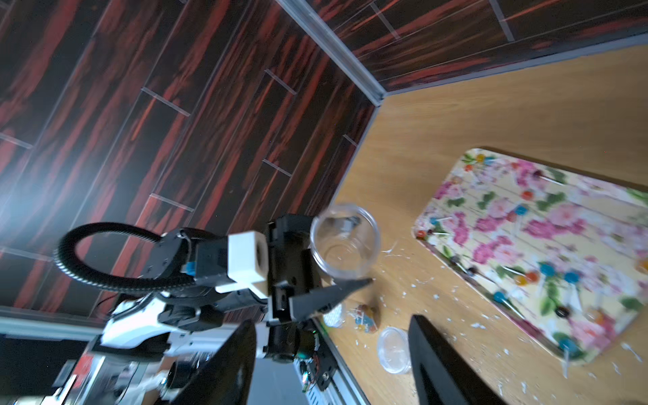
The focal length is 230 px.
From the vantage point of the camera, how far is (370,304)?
20.74 inches

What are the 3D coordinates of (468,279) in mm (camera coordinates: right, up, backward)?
(242, -126, -390)

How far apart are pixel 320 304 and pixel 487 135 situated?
0.47 metres

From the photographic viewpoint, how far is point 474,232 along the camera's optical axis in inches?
16.25

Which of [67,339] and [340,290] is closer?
[340,290]

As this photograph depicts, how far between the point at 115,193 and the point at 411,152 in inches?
30.93

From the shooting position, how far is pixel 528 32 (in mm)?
427

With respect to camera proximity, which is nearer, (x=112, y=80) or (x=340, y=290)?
(x=340, y=290)

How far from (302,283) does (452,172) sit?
41.6cm

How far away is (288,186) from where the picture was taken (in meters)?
0.81

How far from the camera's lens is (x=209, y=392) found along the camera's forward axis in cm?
6.3

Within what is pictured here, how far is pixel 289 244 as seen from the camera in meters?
0.23

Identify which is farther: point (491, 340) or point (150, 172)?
point (150, 172)

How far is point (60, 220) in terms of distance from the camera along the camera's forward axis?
1.798 ft

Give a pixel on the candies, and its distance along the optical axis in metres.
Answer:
(547, 270), 0.315 metres

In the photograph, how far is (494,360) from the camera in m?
0.33

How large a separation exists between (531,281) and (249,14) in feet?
2.80

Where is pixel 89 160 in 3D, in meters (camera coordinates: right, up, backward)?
(-0.580, 0.092, -0.549)
